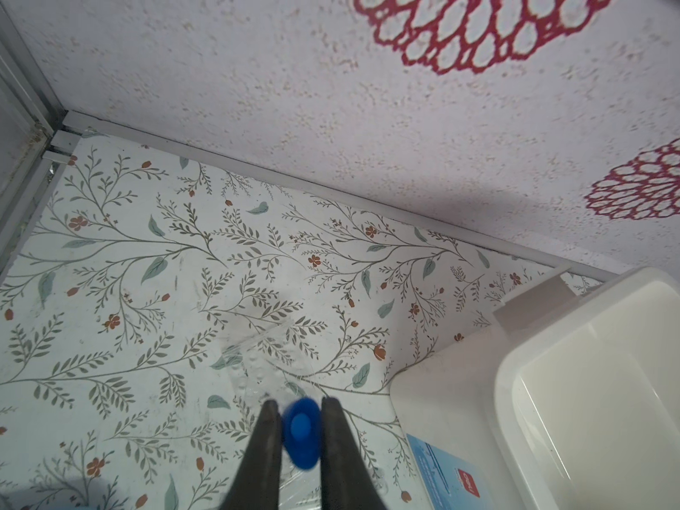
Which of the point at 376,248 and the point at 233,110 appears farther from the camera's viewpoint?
the point at 376,248

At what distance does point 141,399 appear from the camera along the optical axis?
9.70 inches

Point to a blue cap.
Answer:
[301, 437]

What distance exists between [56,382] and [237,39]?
0.331m

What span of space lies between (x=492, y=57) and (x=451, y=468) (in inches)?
12.83

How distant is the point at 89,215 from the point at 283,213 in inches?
8.32

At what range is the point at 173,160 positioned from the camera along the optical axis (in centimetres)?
32.6

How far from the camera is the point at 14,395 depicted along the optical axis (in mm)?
212

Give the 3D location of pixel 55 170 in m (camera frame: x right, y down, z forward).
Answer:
(-0.331, -0.093, 0.291)

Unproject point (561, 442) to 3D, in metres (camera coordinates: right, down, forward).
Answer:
(0.276, 0.221, 0.402)

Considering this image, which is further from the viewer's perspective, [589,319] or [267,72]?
[267,72]

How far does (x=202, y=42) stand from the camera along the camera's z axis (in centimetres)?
24.7

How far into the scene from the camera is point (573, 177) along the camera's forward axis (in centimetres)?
38.9

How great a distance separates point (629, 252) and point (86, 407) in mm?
771

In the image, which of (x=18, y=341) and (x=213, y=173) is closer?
(x=18, y=341)

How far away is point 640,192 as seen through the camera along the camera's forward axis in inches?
15.98

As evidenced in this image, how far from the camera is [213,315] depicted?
0.956ft

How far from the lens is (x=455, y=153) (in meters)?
0.359
